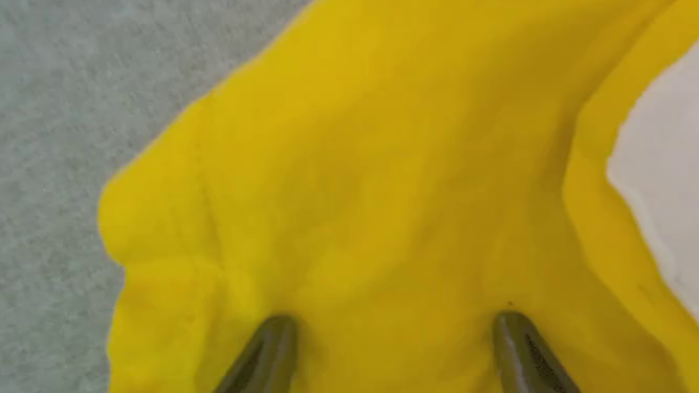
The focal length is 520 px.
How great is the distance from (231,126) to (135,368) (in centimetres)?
4.8

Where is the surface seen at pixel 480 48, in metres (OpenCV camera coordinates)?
(0.022, -0.025, 0.089)

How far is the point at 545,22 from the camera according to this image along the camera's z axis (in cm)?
8.9

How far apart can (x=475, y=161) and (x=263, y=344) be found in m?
0.049

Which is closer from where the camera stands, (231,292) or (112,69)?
(231,292)

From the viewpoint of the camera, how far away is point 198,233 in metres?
0.097

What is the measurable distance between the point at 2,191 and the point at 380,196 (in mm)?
81

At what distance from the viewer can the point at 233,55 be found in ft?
0.372

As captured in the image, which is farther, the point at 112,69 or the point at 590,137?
the point at 112,69

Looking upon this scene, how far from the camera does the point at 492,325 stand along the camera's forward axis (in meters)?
0.092

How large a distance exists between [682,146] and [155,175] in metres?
0.095

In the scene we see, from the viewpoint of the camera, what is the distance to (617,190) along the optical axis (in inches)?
3.46

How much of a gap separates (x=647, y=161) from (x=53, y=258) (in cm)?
11.6

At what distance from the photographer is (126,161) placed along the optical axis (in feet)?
0.366

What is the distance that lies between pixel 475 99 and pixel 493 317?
0.040 m

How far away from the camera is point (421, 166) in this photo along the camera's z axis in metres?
0.090

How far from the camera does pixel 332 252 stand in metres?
0.094

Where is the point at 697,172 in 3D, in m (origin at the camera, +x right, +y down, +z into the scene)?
(0.062, -0.005, 0.086)

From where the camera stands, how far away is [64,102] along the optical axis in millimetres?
119

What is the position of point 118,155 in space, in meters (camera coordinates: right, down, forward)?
(-0.047, -0.008, 0.112)
